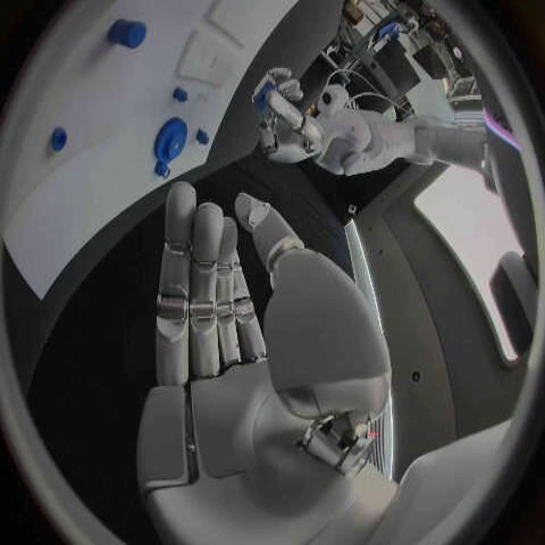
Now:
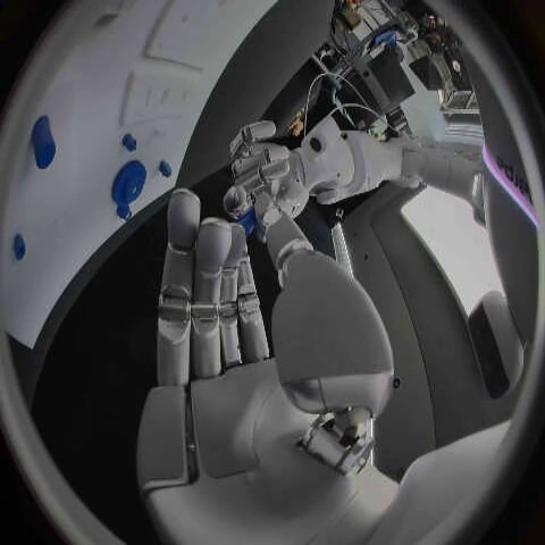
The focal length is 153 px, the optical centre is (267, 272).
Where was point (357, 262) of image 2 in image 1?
[371, 258]
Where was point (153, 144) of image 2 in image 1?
[197, 107]
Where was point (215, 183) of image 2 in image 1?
[232, 178]
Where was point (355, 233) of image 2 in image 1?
[369, 228]
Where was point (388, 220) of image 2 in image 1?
[402, 213]
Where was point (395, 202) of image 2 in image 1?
[408, 194]
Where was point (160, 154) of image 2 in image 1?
[201, 120]
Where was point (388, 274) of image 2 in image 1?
[404, 267]
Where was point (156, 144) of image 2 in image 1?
[199, 107]
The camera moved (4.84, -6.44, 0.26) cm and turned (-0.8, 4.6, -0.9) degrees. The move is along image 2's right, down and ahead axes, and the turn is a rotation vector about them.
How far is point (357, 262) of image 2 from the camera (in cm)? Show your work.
In image 1: (371, 258)
Lens distortion: too large to triangulate
Depth by eye ~ 202.5 cm
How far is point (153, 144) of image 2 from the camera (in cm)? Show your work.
In image 1: (197, 107)
Lens distortion: too large to triangulate
Depth by eye ~ 16.1 cm
